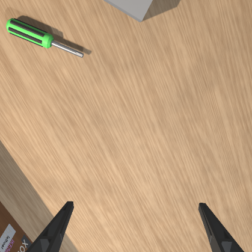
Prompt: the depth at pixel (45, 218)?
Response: Around 45.9 centimetres.

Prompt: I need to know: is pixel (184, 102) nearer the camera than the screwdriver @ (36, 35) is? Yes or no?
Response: No.

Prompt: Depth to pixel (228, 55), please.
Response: Around 33.7 centimetres.

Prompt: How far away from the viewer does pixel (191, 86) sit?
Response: Around 35.6 centimetres.

